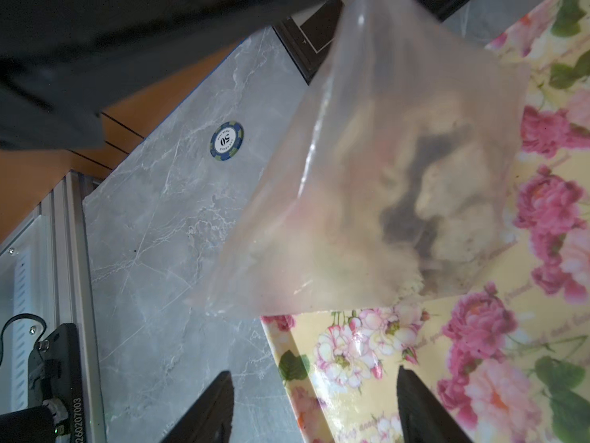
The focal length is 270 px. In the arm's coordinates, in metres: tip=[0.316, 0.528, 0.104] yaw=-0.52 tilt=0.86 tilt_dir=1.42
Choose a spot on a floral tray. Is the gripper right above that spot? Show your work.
Floral tray: at (561, 360)
Spot straight below the gripper: (366, 361)
Gap right in the image ~ 0.096 m
Gap up in the image ~ 0.005 m
Image right, in the arm's axes = (cos(yaw), sin(yaw)) = (cos(-0.52), sin(-0.52)) = (0.868, -0.497)
Image up, in the arm's axes = (-sin(yaw), cos(yaw)) = (0.497, 0.868)
Move = gap right * image right + gap up * image up = 0.096 * (0.868, -0.497) + 0.005 * (0.497, 0.868) = (0.086, -0.043) m
New position = tip + move = (0.316, 0.528) + (0.086, -0.043) = (0.402, 0.485) m
Length of the move = sqrt(0.086**2 + (-0.043)**2) = 0.096 m
Lined up (within 0.02 m)? 0.096 >= 0.02, so no
